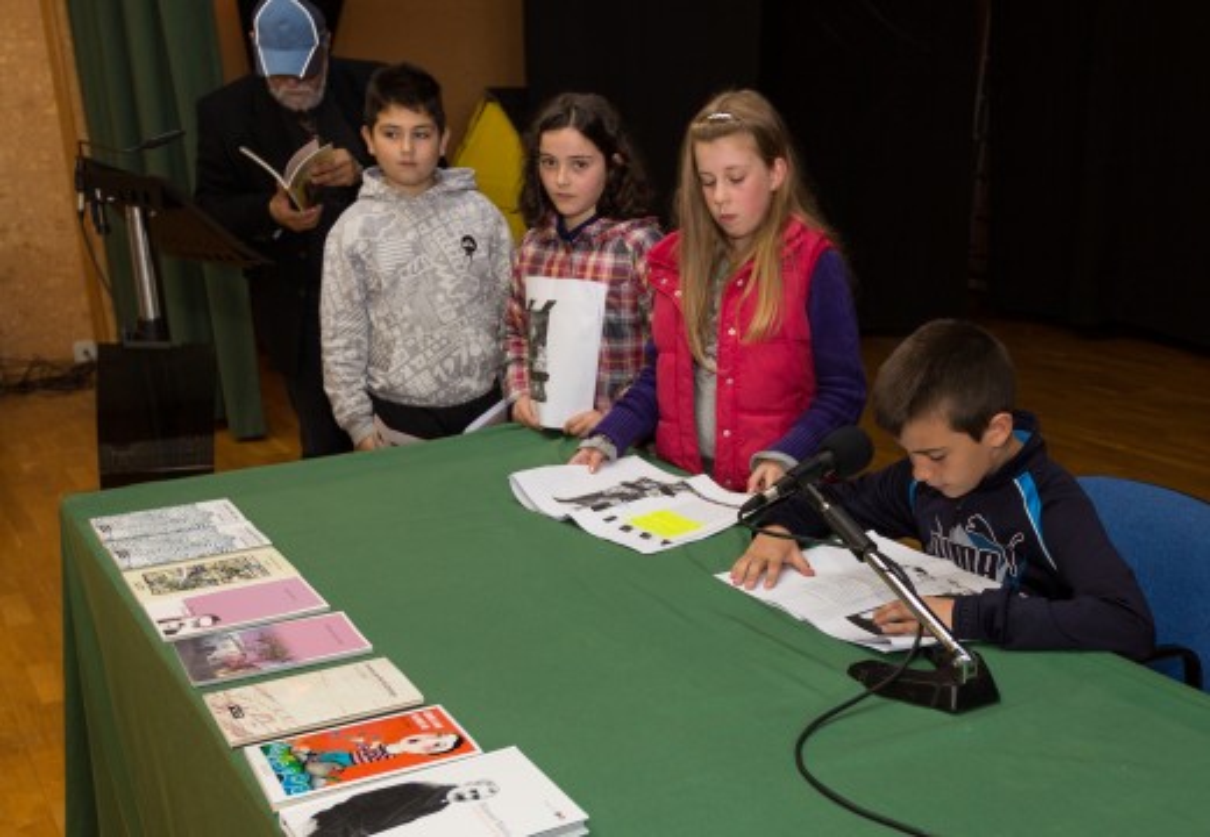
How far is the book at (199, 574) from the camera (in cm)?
166.6
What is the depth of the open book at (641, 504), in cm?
188.9
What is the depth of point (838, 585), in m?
1.542
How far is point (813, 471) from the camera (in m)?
1.297
